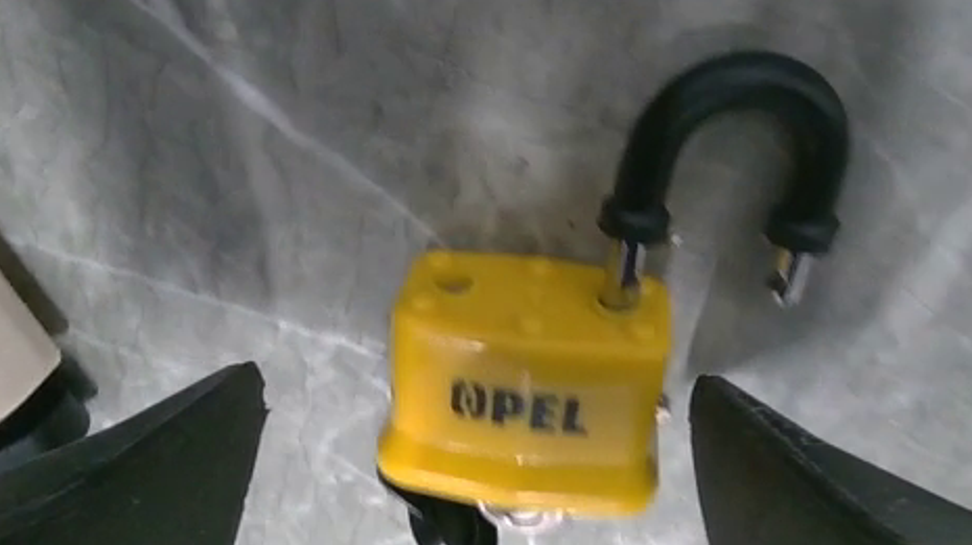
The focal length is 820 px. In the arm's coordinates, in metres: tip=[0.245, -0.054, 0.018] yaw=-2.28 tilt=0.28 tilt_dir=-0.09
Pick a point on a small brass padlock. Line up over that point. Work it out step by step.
Small brass padlock: pixel (527, 360)
Going straight down, the gripper lands at: (476, 388)
Error right in the picture ≈ 0.010 m
Error up in the picture ≈ 0.021 m
Picture right, in the arm's axes = (cos(yaw), sin(yaw)) = (cos(-2.28), sin(-2.28)) = (-0.651, -0.759)
Picture up, in the arm's axes = (-sin(yaw), cos(yaw)) = (0.759, -0.651)
Move = error right × picture right + error up × picture up = 0.010 × (-0.651, -0.759) + 0.021 × (0.759, -0.651) = (0.009, -0.021) m
Goal = tip + move = (0.245, -0.054) + (0.009, -0.021) = (0.254, -0.075) m
Length of the move = √(0.009² + (-0.021)²) = 0.023 m
Lined up before moving (within 0.02 m)? 0.023 ≥ 0.02, so no
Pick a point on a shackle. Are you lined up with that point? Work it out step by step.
Shackle: pixel (774, 86)
Going straight down, the gripper lands at: (476, 388)
Error right in the picture ≈ 0.041 m
Error up in the picture ≈ 0.059 m
Picture right, in the arm's axes = (cos(yaw), sin(yaw)) = (cos(-2.28), sin(-2.28)) = (-0.651, -0.759)
Picture up, in the arm's axes = (-sin(yaw), cos(yaw)) = (0.759, -0.651)
Move = error right × picture right + error up × picture up = 0.041 × (-0.651, -0.759) + 0.059 × (0.759, -0.651) = (0.018, -0.070) m
Goal = tip + move = (0.245, -0.054) + (0.018, -0.070) = (0.263, -0.124) m
Length of the move = √(0.018² + (-0.070)²) = 0.072 m
Lined up (within 0.02 m)? 0.072 ≥ 0.02, so no
